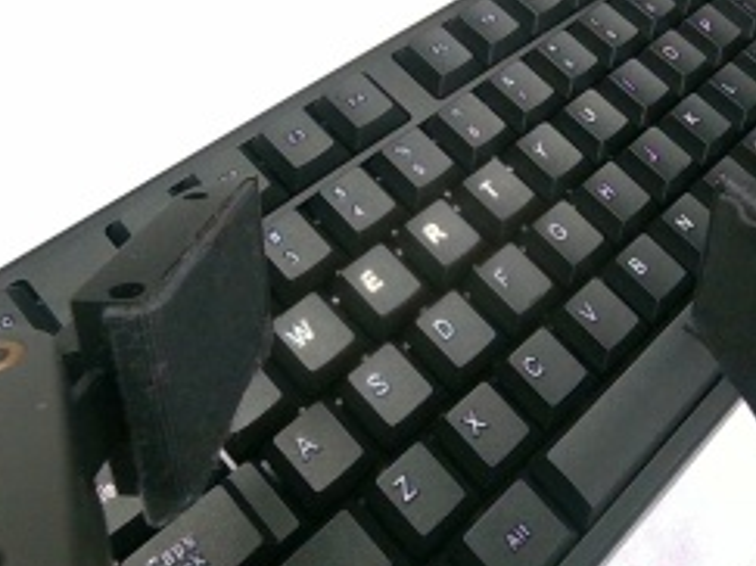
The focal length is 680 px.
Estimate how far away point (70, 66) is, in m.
0.19
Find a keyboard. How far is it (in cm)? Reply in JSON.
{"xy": [486, 402], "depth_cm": 14.0}
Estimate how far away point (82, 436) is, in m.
0.07
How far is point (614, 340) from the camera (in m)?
0.15
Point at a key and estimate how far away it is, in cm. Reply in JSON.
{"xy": [518, 539], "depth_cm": 13.0}
